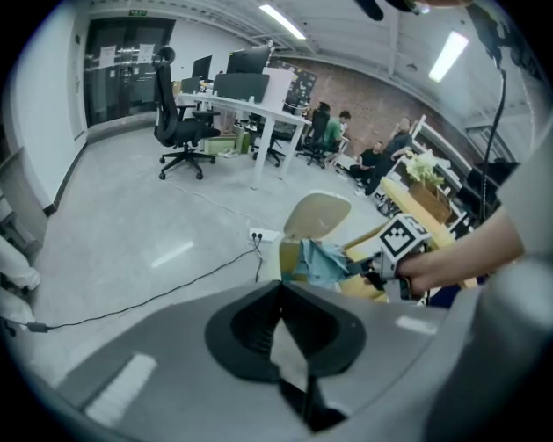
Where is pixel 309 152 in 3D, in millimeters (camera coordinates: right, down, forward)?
(770, -1620, 2851)

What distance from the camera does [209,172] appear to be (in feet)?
4.271

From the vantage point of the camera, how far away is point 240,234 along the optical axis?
3.004 feet

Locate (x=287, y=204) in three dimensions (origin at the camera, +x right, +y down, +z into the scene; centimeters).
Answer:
(11.6, -17.1, 133.4)

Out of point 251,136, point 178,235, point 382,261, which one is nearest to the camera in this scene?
point 382,261

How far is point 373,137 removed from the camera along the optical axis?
240.0 centimetres

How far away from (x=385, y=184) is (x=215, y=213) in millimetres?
1028

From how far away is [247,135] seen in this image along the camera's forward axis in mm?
1762

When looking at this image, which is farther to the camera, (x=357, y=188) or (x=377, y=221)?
(x=357, y=188)

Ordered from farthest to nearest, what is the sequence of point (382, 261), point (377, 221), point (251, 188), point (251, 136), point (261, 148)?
point (251, 136) → point (377, 221) → point (251, 188) → point (261, 148) → point (382, 261)

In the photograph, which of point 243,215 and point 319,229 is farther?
point 243,215

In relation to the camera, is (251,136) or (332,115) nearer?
(251,136)

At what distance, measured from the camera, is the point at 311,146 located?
225.7 cm

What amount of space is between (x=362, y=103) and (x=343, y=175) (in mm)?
1928

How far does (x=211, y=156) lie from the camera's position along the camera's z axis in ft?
4.517

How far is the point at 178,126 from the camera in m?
0.871

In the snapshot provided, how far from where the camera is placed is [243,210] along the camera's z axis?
108.1 centimetres

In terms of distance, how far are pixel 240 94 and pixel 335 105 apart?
3.062 meters

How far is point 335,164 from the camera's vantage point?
125.88 inches

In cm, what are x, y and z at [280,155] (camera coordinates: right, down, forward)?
(5.9, -113.0, 211.1)

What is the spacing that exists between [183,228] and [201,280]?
385mm

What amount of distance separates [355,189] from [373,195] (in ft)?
2.000

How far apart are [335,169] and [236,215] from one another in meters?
2.867
